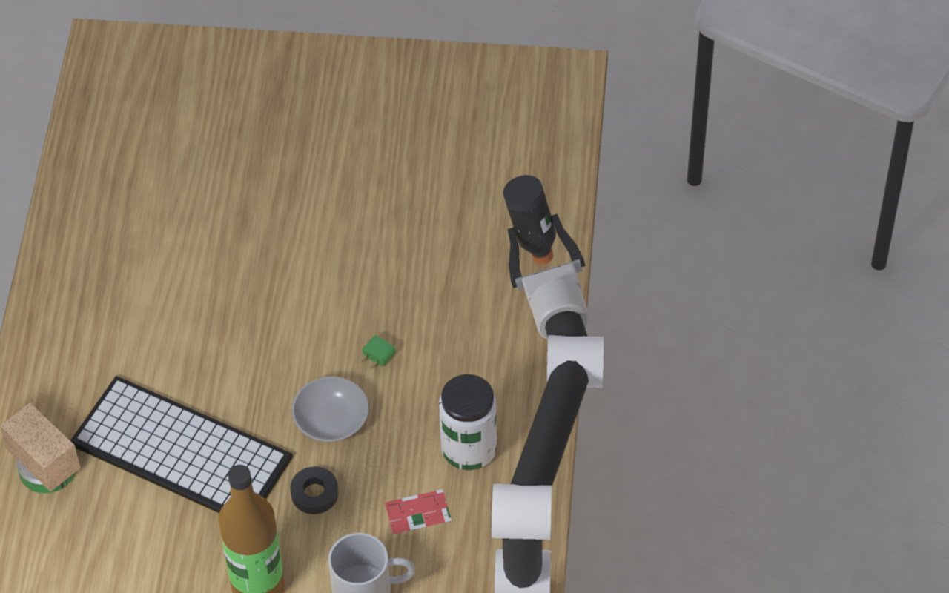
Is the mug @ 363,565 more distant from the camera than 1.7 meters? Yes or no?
Yes.

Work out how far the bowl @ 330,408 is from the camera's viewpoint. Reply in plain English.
It's about 3.92 meters away.

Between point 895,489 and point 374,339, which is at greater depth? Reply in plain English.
That's point 895,489.

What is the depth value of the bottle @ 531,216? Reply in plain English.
The depth is 3.70 meters.

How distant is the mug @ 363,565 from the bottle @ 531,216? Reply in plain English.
Estimated: 0.55 meters.

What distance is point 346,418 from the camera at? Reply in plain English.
It's about 3.91 meters away.

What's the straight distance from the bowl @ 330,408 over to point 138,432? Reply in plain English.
My estimate is 0.28 meters.

